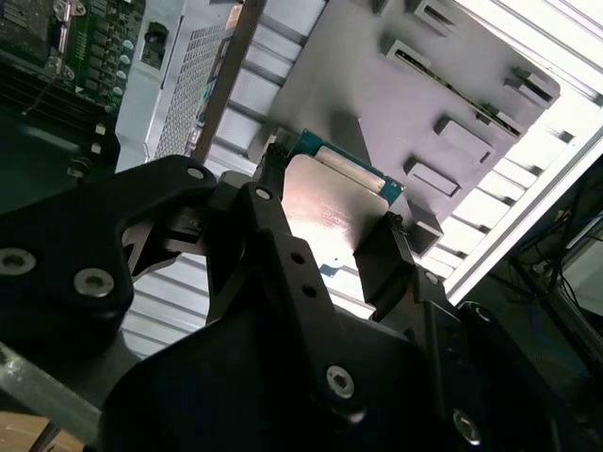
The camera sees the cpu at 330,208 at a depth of 0.14 metres.
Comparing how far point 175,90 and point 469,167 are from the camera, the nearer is point 175,90.
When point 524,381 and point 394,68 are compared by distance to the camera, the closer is point 524,381.
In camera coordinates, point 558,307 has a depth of 1.06 metres.
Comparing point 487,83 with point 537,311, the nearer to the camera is point 487,83.
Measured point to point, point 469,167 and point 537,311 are 1.53 metres apart.
